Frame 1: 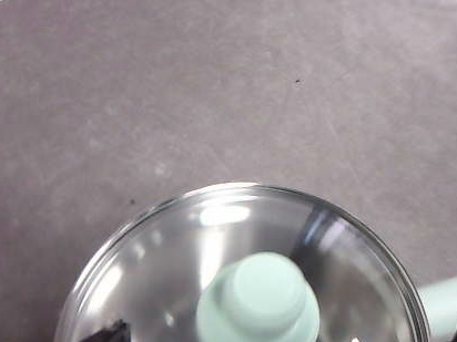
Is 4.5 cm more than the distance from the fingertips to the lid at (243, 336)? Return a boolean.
False
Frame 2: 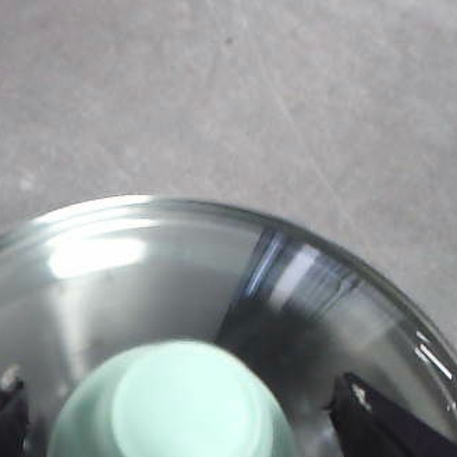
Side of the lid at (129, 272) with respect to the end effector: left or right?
Left
